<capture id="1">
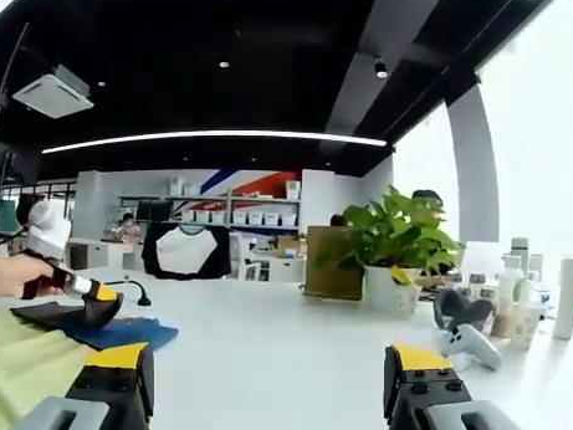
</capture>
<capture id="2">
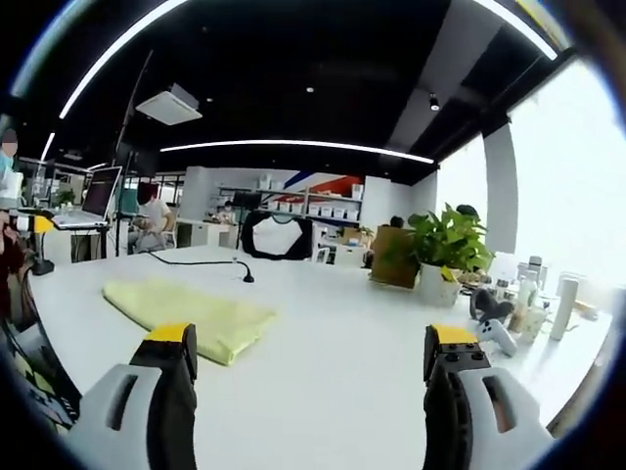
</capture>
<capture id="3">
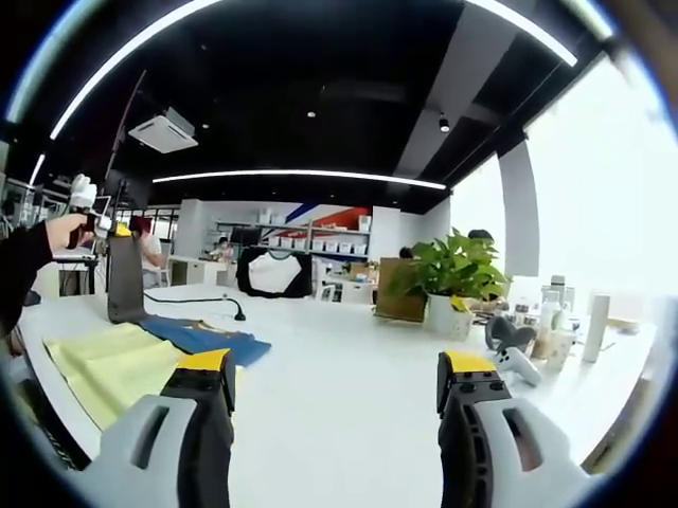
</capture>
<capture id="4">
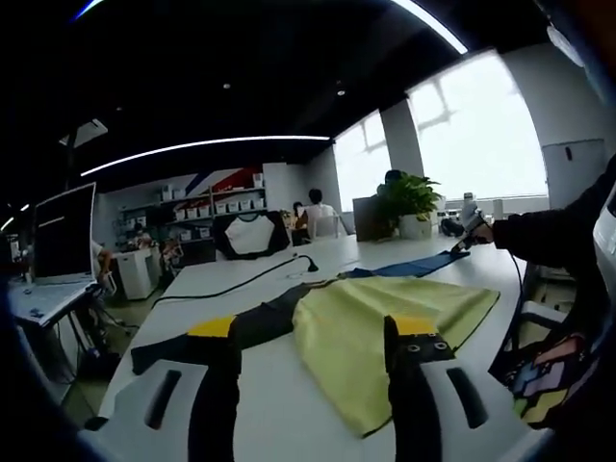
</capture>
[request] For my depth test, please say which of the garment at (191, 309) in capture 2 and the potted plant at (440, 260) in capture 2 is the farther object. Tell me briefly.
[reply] It's the potted plant.
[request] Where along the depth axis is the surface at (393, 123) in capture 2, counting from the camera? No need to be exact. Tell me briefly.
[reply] Its depth is about 9ft.
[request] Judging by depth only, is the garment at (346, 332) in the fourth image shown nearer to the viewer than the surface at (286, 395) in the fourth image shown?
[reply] no
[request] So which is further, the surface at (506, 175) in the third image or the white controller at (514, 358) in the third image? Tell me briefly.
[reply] That's the surface at (506, 175) in the third image.
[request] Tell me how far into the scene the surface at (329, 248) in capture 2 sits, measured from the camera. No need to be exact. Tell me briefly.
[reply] Maybe 10ft.
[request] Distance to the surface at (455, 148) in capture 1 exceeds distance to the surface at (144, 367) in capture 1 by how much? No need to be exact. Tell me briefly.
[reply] Roughly 8ft farther from the camera.
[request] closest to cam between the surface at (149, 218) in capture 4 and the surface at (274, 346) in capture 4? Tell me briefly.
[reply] The surface at (274, 346) in capture 4, I think.
